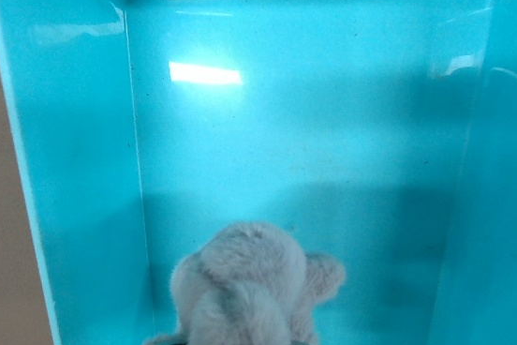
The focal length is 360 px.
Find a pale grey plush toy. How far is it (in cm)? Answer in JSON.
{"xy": [238, 315], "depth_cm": 11.2}
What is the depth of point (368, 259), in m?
0.26
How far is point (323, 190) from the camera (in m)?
0.25
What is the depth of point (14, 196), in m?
0.27
